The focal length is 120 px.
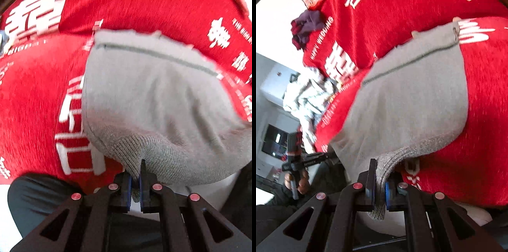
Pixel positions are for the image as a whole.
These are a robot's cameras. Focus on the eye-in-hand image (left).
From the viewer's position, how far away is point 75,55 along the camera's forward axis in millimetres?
303

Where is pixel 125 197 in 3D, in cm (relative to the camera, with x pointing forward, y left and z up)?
(6.9, 0.1, -4.7)

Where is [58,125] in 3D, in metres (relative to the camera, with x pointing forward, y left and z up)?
(0.197, 0.124, 0.002)

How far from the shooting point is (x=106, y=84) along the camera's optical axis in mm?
193

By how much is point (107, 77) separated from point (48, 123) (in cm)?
14.0

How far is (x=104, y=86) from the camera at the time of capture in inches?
7.50

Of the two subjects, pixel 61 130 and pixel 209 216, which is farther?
pixel 61 130

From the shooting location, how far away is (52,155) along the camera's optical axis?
0.576 ft

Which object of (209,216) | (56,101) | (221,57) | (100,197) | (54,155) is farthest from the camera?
(221,57)

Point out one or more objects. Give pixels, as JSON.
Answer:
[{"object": "red cloth", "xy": [22, 116]}]

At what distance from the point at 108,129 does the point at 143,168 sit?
54mm

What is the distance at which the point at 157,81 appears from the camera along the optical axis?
0.743ft

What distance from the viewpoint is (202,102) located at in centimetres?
23.4

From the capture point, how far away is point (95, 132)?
0.125 meters

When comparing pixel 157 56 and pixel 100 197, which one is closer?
pixel 100 197

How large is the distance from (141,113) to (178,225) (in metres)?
0.164

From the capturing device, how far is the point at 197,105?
22.1cm

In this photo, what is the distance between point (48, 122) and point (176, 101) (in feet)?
0.830
